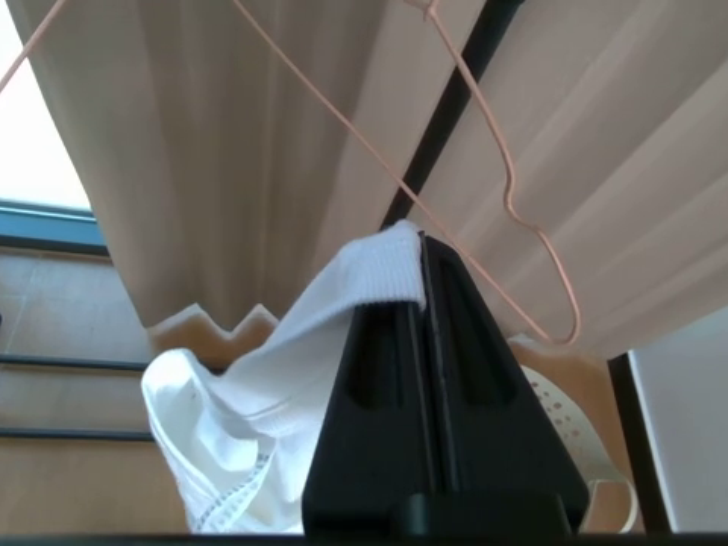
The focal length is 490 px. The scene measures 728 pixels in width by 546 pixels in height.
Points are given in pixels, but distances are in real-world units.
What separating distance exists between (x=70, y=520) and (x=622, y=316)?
1301 millimetres

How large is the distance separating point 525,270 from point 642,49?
0.503m

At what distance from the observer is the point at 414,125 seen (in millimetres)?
624

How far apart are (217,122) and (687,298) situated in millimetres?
1037

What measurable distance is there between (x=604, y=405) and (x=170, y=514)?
1157 millimetres

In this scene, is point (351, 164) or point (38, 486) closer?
point (351, 164)

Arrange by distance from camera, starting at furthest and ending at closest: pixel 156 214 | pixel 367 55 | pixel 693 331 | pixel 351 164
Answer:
1. pixel 693 331
2. pixel 156 214
3. pixel 351 164
4. pixel 367 55

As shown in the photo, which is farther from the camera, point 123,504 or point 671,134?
point 123,504

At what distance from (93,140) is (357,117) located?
0.377 metres

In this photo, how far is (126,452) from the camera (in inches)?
42.47

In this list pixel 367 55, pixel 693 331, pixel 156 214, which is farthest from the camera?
pixel 693 331

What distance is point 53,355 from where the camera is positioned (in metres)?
1.146

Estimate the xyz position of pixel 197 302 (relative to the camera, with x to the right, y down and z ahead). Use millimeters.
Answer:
(-404, 73, 1199)

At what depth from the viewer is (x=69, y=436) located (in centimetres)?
106.6

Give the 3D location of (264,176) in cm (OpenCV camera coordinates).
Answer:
(-16.2, -15.7, 80.4)

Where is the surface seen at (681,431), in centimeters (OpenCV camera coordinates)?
(75.2, 37.6, 112.5)

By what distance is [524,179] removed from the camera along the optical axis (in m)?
0.713

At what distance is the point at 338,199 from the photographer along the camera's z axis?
0.744 metres

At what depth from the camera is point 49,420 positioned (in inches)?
42.46

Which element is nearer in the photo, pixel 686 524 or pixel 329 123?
pixel 329 123

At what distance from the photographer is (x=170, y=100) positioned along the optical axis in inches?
26.57

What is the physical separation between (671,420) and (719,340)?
232 mm

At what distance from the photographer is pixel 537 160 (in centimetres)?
67.4
